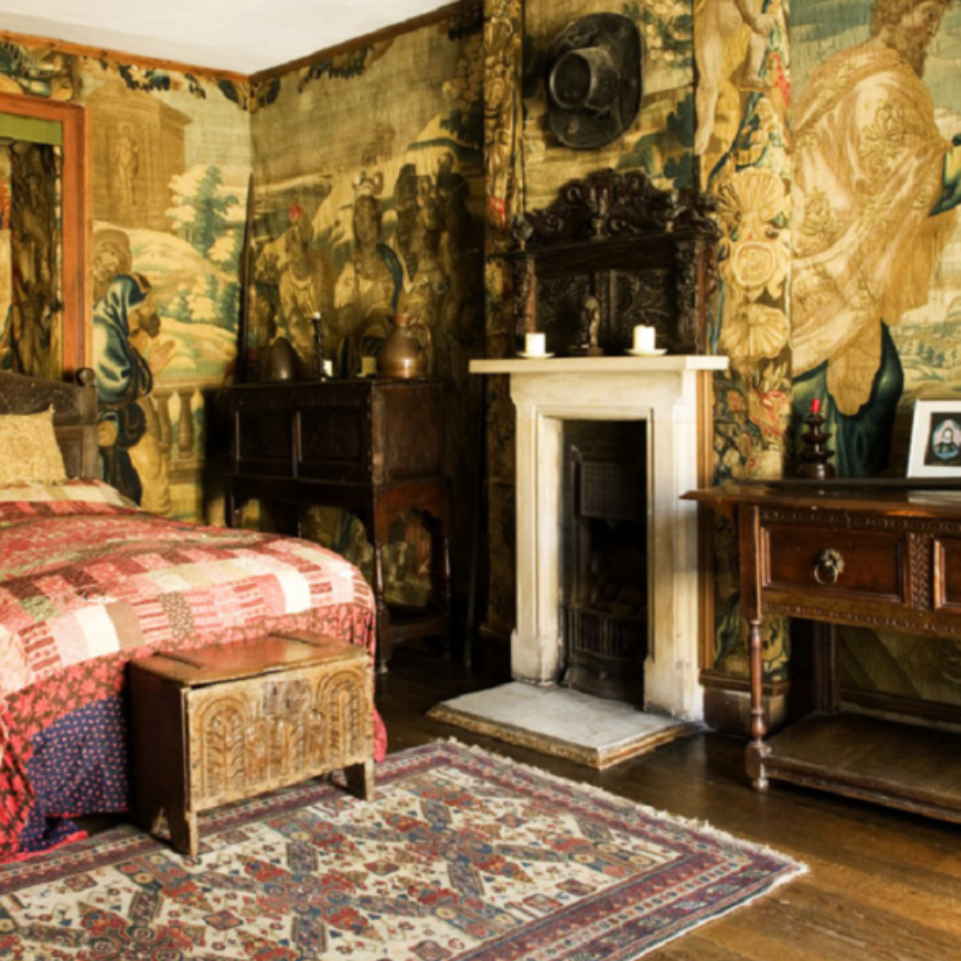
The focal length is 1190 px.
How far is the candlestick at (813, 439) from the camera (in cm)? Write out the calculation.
Edge pixels: (815, 399), (815, 479)
Physical size ≈ 26.9 cm
Apparent size = 479 - 399 = 80 px
Depth = focal length * physical size / apparent size = 1190 * 26.9 / 80 = 400.1 cm
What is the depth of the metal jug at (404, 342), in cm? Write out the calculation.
Edge pixels: (400, 313), (400, 378)
Physical size ≈ 29.9 cm
Apparent size = 378 - 313 = 65 px
Depth = focal length * physical size / apparent size = 1190 * 29.9 / 65 = 547.4 cm
